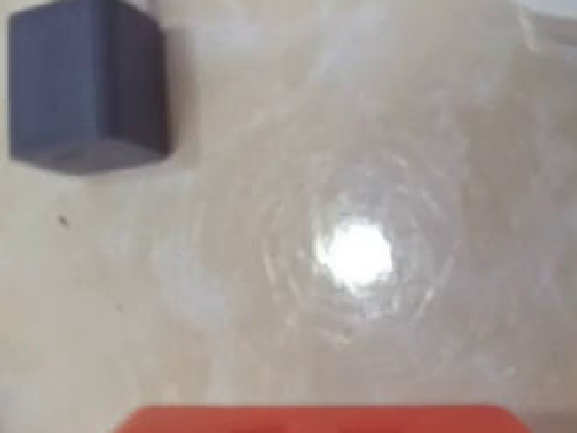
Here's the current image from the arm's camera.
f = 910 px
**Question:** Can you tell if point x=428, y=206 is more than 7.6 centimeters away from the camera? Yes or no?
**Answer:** yes

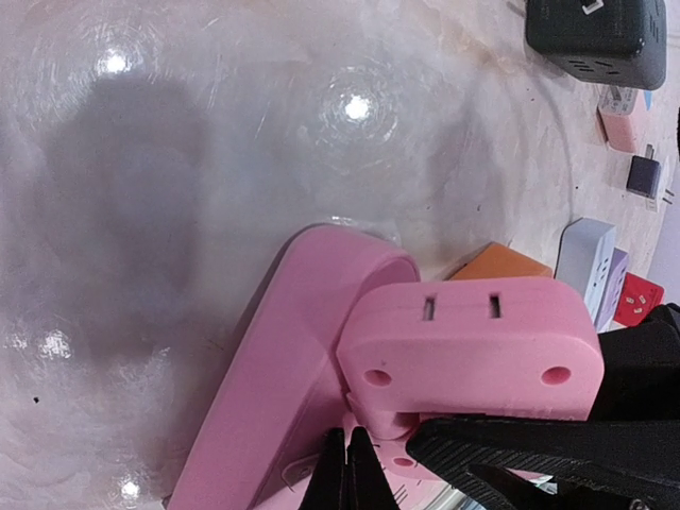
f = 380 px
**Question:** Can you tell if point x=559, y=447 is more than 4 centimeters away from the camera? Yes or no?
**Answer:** yes

